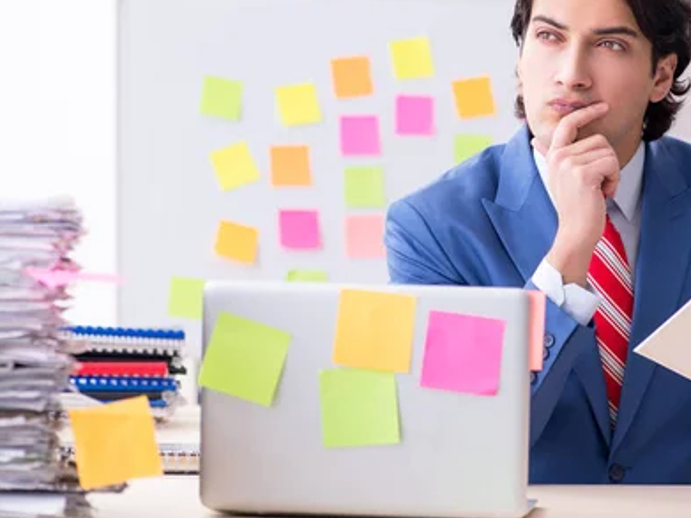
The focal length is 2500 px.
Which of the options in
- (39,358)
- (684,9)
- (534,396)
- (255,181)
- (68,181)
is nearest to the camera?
(39,358)

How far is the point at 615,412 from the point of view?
11.1ft

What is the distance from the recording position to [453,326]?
2352 millimetres

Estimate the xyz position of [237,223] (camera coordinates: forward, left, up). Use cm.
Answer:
(590, 25, 8)

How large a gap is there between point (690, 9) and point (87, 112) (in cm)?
366

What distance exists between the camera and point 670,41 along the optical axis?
3672 mm

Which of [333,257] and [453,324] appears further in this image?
[333,257]

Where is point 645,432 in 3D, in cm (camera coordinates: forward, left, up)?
(338, -41, -23)

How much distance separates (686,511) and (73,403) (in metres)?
0.65

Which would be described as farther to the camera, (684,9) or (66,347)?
(684,9)

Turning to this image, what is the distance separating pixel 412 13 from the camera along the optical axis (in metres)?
6.03

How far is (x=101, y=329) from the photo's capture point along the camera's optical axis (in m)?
4.16

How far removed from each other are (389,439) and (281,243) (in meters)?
3.57

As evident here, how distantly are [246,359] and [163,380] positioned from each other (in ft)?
5.77

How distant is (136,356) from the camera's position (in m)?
4.16

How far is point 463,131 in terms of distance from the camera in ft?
19.8

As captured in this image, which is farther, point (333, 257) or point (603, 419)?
point (333, 257)

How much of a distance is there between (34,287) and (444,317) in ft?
1.26

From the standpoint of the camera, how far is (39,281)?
2348 millimetres

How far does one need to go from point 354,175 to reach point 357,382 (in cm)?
360

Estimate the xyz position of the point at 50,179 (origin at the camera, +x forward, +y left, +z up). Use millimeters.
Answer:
(7139, 840, 227)

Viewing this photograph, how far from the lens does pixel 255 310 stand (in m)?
2.40

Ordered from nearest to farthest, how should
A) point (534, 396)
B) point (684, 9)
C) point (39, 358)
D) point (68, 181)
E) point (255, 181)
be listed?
point (39, 358), point (534, 396), point (684, 9), point (255, 181), point (68, 181)
